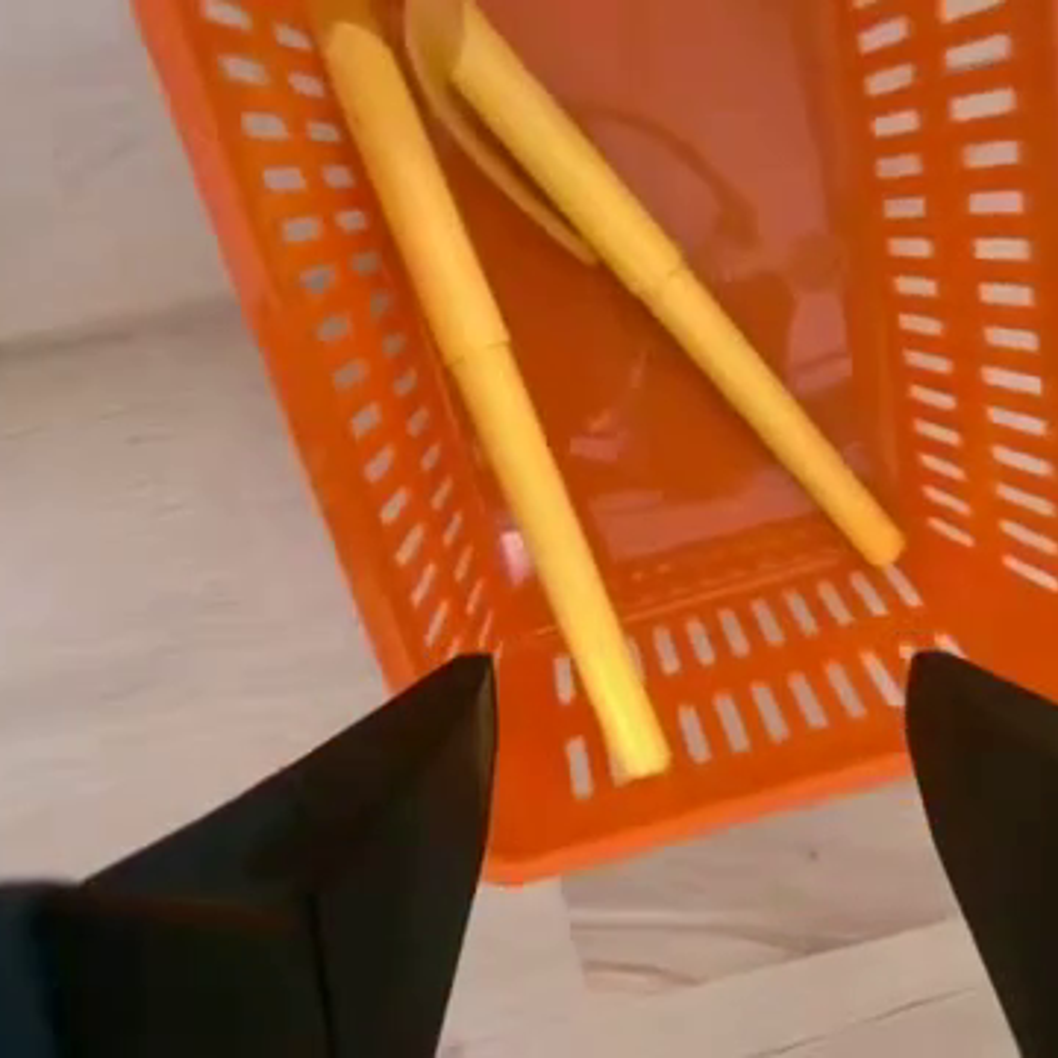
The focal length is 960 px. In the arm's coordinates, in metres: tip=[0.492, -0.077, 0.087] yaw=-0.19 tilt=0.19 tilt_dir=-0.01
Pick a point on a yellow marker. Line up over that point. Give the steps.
Yellow marker: at (365, 74)
Spot straight below the gripper: (593, 495)
Gap right in the image ≈ -0.038 m
Gap up in the image ≈ 0.075 m
Image right, in the arm's axes = (cos(yaw), sin(yaw)) = (cos(-0.19), sin(-0.19)) = (0.982, -0.189)
Image up, in the arm's axes = (-sin(yaw), cos(yaw)) = (0.189, 0.982)
Move = gap right × image right + gap up × image up = -0.038 × (0.982, -0.189) + 0.075 × (0.189, 0.982) = (-0.023, 0.081) m
Goal = tip + move = (0.492, -0.077) + (-0.023, 0.081) = (0.469, 0.004) m
Length of the move = √((-0.023)² + 0.081²) = 0.084 m
Lined up before the move (within 0.02 m)? 0.084 ≥ 0.02, so no
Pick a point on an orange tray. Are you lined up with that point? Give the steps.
Orange tray: at (847, 142)
Spot straight below the gripper: (593, 495)
Gap right in the image ≈ 0.048 m
Gap up in the image ≈ 0.068 m
Image right, in the arm's axes = (cos(yaw), sin(yaw)) = (cos(-0.19), sin(-0.19)) = (0.982, -0.189)
Image up, in the arm's axes = (-sin(yaw), cos(yaw)) = (0.189, 0.982)
Move = gap right × image right + gap up × image up = 0.048 × (0.982, -0.189) + 0.068 × (0.189, 0.982) = (0.060, 0.058) m
Goal = tip + move = (0.492, -0.077) + (0.060, 0.058) = (0.552, -0.019) m
Length of the move = √(0.060² + 0.058²) = 0.083 m
Lined up (within 0.02 m)? 0.083 ≥ 0.02, so no
